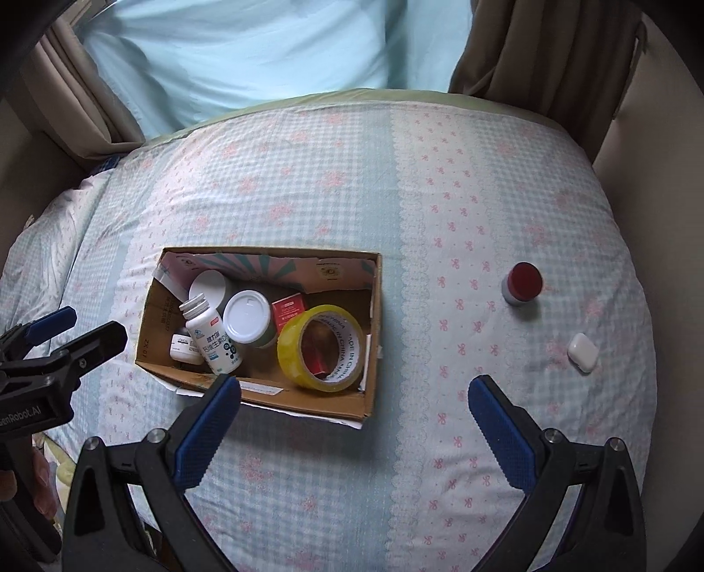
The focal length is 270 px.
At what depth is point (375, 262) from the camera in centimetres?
27.2

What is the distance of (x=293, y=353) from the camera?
10.05 inches

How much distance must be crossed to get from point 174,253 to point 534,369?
1.662 feet

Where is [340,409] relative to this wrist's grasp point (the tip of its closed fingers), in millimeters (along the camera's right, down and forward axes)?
(-12, 62, 99)

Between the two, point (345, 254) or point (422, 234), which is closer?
point (345, 254)

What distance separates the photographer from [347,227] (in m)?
0.380

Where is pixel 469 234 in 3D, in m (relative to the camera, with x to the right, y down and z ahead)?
(0.170, -0.096, 0.357)

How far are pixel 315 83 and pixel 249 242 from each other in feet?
2.183

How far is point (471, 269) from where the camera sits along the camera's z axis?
1.122 feet

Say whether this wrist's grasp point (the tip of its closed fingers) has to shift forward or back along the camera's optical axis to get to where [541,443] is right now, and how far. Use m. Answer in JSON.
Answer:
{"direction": "back", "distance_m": 0.070}

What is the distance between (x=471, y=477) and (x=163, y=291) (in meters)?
0.473

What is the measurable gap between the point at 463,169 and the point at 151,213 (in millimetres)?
648

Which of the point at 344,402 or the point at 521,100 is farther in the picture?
the point at 521,100

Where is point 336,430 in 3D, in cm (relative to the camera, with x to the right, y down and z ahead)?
(-1.9, 15.6, 29.6)

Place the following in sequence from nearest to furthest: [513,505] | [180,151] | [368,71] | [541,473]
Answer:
[541,473] < [513,505] < [180,151] < [368,71]

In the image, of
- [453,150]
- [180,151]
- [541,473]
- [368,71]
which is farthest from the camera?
[368,71]

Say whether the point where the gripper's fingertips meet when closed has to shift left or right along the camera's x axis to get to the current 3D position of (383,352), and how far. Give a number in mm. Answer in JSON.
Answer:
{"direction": "right", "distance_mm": 38}

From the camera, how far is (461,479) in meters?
0.257

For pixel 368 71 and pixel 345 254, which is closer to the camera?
pixel 345 254

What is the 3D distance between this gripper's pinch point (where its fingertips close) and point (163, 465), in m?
0.096

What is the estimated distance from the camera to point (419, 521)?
24.3 cm

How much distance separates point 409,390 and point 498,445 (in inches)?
9.35

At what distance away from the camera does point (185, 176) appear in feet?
1.577

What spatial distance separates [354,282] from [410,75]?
29.92 inches

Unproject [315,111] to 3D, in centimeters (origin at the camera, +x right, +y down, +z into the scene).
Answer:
(-8.1, -42.0, 48.7)

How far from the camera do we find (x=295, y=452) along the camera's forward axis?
29.0 centimetres

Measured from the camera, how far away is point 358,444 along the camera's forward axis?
28.9cm
